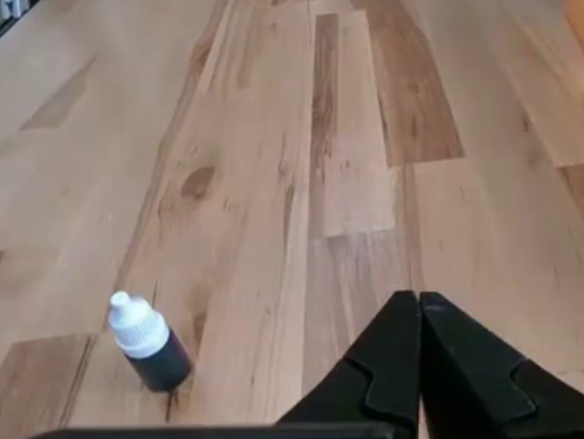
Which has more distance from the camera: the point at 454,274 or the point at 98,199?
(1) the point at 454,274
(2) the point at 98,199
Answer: (2)
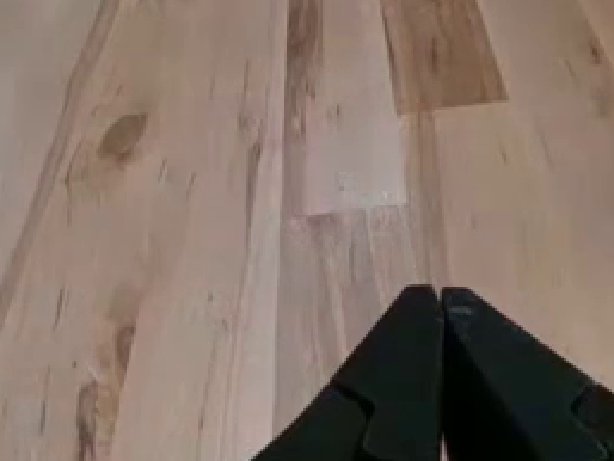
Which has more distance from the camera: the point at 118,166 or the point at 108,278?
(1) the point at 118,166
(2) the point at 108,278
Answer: (1)
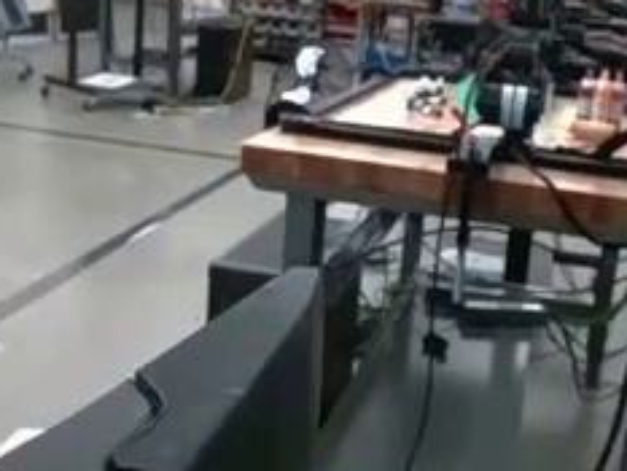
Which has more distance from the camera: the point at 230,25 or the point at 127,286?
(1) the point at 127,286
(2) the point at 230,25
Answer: (2)
